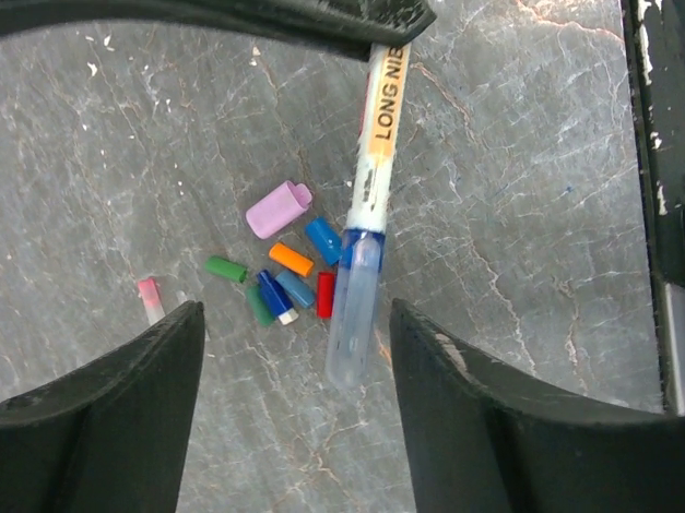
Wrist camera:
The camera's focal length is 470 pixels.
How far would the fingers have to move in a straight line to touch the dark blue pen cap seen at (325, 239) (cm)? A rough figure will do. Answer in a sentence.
The dark blue pen cap seen at (325, 239) lies roughly 16 centimeters from the fingertips.
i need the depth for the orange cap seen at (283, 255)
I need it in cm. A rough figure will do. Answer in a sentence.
The camera sees the orange cap seen at (283, 255) at a depth of 33 centimeters.
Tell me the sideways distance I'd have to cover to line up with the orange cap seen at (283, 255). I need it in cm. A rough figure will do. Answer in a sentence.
Lining my fingers up with the orange cap seen at (283, 255) takes a sideways move of 1 centimeter left.
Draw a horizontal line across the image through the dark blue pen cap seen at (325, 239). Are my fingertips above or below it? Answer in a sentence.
The fingertips appear below the dark blue pen cap seen at (325, 239) in the image.
